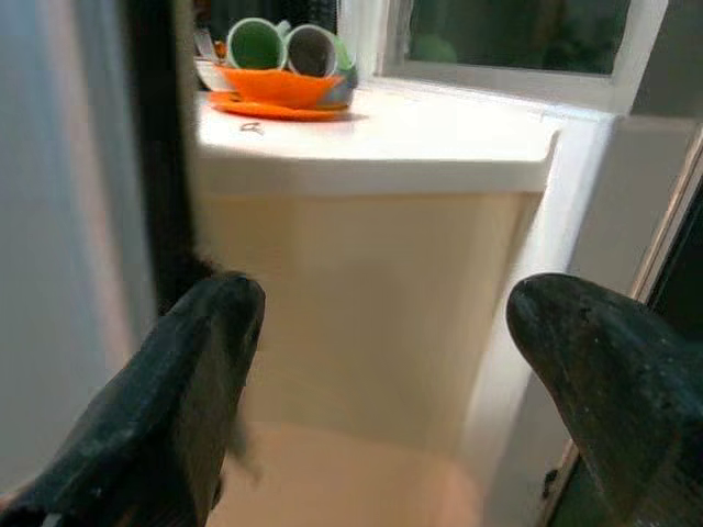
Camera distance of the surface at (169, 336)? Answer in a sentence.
The range from the camera to the surface at (169, 336) is 69 mm.
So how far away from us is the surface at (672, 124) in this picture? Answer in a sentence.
Measured from the camera, the surface at (672, 124) is 457 mm away.
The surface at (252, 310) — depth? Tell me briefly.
The surface at (252, 310) sits 96 mm from the camera.
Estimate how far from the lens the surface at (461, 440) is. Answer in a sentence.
From the lens, the surface at (461, 440) is about 694 mm away.
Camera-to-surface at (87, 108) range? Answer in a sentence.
The picture puts the surface at (87, 108) at a depth of 142 mm.
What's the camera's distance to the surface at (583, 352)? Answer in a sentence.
The surface at (583, 352) appears at a camera distance of 76 mm.
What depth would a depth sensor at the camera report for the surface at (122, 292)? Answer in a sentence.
The surface at (122, 292) appears at a camera distance of 169 mm.
